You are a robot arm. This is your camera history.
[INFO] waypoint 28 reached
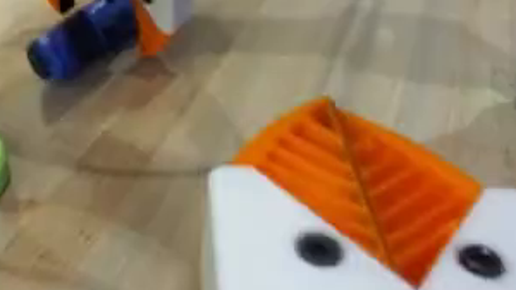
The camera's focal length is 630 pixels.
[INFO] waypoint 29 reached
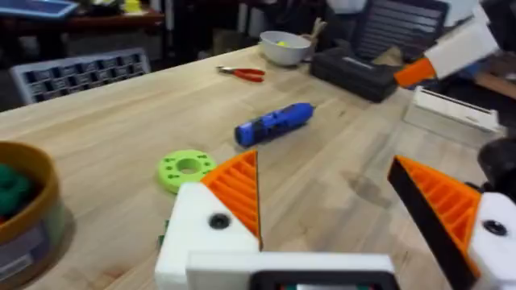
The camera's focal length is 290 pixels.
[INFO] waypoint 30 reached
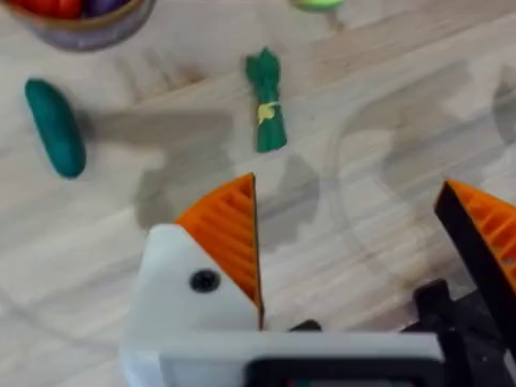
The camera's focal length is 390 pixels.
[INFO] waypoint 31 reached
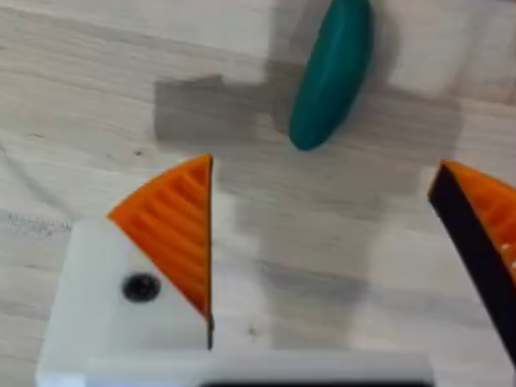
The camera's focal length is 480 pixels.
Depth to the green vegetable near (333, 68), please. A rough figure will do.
273 mm

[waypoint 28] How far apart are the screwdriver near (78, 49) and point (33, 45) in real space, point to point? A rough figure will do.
34 mm

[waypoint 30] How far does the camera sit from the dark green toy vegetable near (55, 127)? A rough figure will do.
339 mm

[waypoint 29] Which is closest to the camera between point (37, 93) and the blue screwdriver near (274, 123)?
The blue screwdriver near (274, 123)

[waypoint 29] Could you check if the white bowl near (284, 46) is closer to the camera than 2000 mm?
Yep

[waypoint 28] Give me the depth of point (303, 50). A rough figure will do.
549 mm

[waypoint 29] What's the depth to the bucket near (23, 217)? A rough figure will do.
263 mm

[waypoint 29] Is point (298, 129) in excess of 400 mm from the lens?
Yep

